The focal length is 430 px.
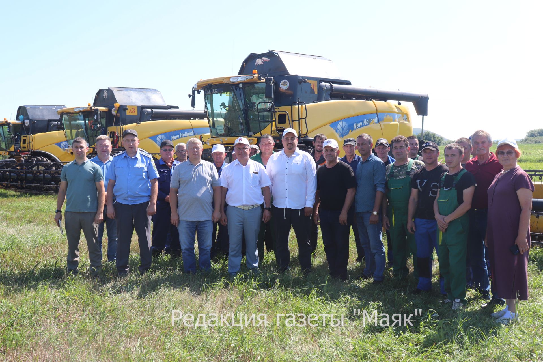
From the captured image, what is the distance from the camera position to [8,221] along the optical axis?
351 inches

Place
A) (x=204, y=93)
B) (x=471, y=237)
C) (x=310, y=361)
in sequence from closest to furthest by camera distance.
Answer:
(x=310, y=361)
(x=471, y=237)
(x=204, y=93)

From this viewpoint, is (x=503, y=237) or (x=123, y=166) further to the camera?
(x=123, y=166)

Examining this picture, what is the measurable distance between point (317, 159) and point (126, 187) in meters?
2.78

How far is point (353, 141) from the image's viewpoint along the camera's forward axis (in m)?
5.52

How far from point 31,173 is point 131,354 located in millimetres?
13665

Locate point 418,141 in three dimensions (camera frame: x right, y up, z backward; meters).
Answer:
(4.24, 1.13, -12.30)

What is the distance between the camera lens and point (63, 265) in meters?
5.58

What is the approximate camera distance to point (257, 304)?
4.29m

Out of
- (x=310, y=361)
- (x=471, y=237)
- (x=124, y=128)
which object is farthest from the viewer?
(x=124, y=128)

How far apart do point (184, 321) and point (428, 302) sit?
2.59m

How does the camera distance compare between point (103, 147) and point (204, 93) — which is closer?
point (103, 147)

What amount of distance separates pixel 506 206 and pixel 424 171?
0.95m

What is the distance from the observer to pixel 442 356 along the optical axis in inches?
135

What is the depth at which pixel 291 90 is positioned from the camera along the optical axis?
35.2 feet

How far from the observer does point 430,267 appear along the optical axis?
4926 millimetres

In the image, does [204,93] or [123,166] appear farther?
[204,93]

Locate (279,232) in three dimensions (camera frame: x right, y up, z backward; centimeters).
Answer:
(10, -65, -536)

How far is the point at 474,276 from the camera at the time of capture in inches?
194

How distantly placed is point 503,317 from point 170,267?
3826 millimetres

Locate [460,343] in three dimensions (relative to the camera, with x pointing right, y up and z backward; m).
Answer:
(1.61, -1.38, -3.65)

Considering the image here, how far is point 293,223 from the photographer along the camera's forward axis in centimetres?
532

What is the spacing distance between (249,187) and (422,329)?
2.46m
